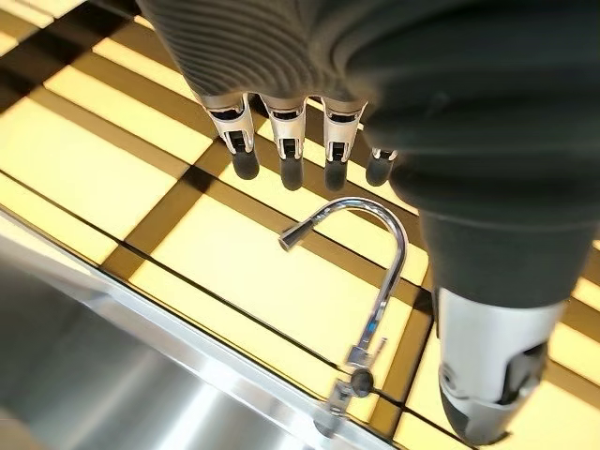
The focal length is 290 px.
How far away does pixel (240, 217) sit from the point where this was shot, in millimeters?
The camera is 701 millimeters from pixel (240, 217).

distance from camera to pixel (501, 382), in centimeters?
The camera is 7.9 centimeters from pixel (501, 382).

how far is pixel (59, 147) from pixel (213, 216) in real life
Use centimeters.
Estimated: 42.8 centimeters.

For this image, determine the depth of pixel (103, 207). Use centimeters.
I'd estimate 68.9 centimeters.

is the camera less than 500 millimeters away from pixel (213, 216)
Nope.

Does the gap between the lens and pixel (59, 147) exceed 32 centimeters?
Yep.

